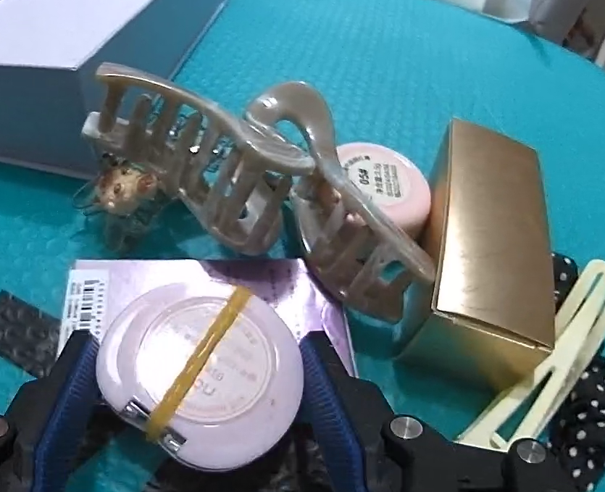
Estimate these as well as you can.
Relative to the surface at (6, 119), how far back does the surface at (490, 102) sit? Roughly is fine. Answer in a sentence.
The surface at (490, 102) is farther by 0.10 m.
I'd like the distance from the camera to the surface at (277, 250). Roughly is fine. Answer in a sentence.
The surface at (277, 250) sits about 0.16 m away.
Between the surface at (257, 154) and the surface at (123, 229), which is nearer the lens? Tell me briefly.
The surface at (257, 154), by the look of it.
